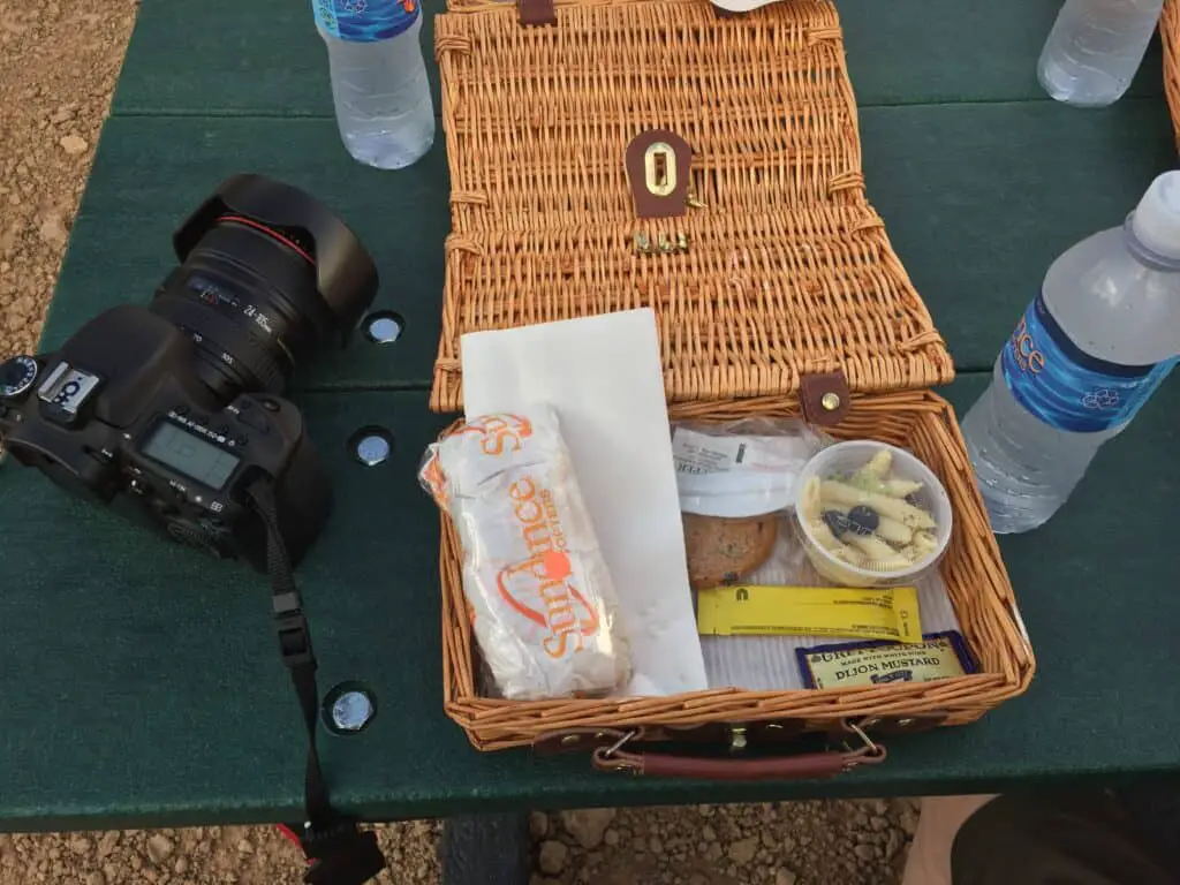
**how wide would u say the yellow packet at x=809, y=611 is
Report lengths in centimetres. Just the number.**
2.4

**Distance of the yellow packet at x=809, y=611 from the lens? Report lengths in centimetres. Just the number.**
74.8

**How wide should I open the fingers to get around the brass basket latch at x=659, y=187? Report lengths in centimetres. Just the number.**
3.3

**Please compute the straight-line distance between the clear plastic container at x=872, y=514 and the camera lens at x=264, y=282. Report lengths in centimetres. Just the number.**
33.7

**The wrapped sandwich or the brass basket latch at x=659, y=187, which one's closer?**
wrapped sandwich

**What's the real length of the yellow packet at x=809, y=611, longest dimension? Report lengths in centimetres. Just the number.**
11.3

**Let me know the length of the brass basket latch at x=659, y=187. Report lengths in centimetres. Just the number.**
7.2

